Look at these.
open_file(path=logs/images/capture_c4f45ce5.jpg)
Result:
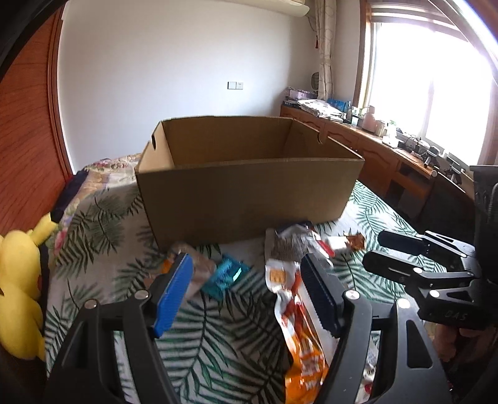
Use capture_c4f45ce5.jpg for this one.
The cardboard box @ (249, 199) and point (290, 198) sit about 5.6 centimeters from each other.
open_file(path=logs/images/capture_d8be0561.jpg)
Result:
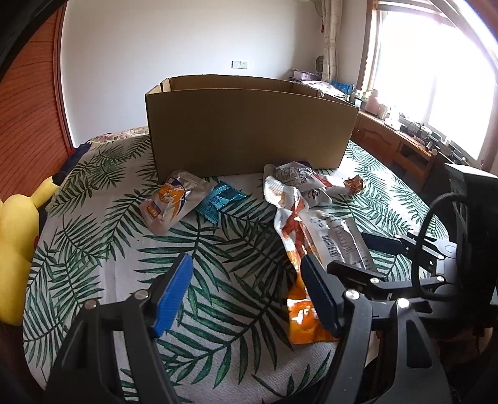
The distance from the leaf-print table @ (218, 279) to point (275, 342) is 6.9 centimeters.
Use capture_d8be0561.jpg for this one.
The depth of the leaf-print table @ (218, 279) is 15.0 centimeters.
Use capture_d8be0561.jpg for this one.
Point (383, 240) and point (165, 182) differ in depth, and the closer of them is point (383, 240).
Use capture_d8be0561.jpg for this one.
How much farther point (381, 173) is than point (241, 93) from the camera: 15.6 centimeters.
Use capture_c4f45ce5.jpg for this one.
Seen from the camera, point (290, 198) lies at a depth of 23.8 centimeters.
